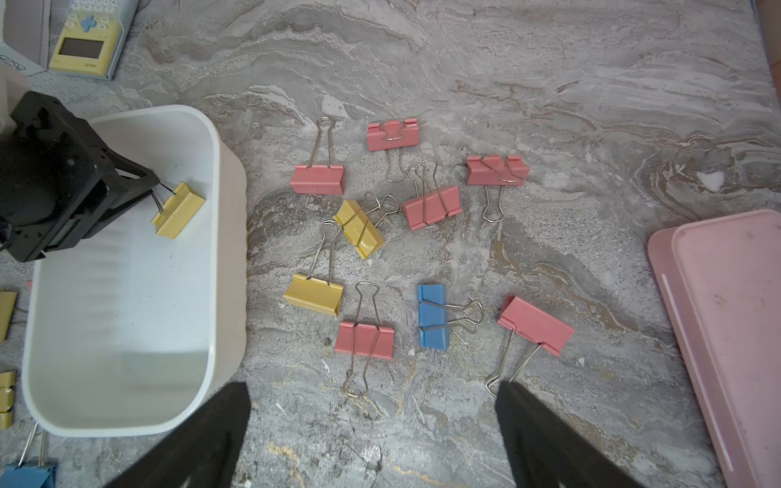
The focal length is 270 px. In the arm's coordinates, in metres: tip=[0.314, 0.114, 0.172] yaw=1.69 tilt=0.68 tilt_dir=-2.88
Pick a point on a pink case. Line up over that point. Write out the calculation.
Pink case: pixel (690, 263)
Spot straight below the gripper: (396, 338)
Offset right in the picture ≈ 0.231 m
Offset up in the picture ≈ 0.059 m
Picture right, in the arm's axes = (cos(yaw), sin(yaw)) = (cos(1.69), sin(1.69)) = (-0.119, 0.993)
Picture up, in the arm's axes = (-sin(yaw), cos(yaw)) = (-0.993, -0.119)
Move = offset right × picture right + offset up × picture up = 0.231 × (-0.119, 0.993) + 0.059 × (-0.993, -0.119) = (-0.086, 0.222) m
Target = tip + move = (0.314, 0.114) + (-0.086, 0.222) = (0.228, 0.336) m
Length of the move = √((-0.086)² + 0.222²) = 0.238 m
Already lined up (within 0.02 m)? 0.238 ≥ 0.02, so no
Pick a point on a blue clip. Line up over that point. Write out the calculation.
Blue clip: pixel (435, 339)
Spot straight below the gripper: (396, 338)
Offset right in the picture ≈ 0.034 m
Offset up in the picture ≈ 0.001 m
Picture right, in the arm's axes = (cos(yaw), sin(yaw)) = (cos(1.69), sin(1.69)) = (-0.119, 0.993)
Picture up, in the arm's axes = (-sin(yaw), cos(yaw)) = (-0.993, -0.119)
Move = offset right × picture right + offset up × picture up = 0.034 × (-0.119, 0.993) + 0.001 × (-0.993, -0.119) = (-0.005, 0.034) m
Target = tip + move = (0.314, 0.114) + (-0.005, 0.034) = (0.309, 0.148) m
Length of the move = √((-0.005)² + 0.034²) = 0.034 m
Already lined up (within 0.02 m)? 0.034 ≥ 0.02, so no
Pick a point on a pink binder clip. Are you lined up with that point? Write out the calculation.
Pink binder clip: pixel (321, 178)
Spot straight below the gripper: (396, 338)
Offset right in the picture ≈ -0.071 m
Offset up in the picture ≈ 0.140 m
Picture right, in the arm's axes = (cos(yaw), sin(yaw)) = (cos(1.69), sin(1.69)) = (-0.119, 0.993)
Picture up, in the arm's axes = (-sin(yaw), cos(yaw)) = (-0.993, -0.119)
Move = offset right × picture right + offset up × picture up = -0.071 × (-0.119, 0.993) + 0.140 × (-0.993, -0.119) = (-0.131, -0.087) m
Target = tip + move = (0.314, 0.114) + (-0.131, -0.087) = (0.183, 0.027) m
Length of the move = √((-0.131)² + (-0.087)²) = 0.157 m
Lined up (within 0.02 m)? 0.157 ≥ 0.02, so no
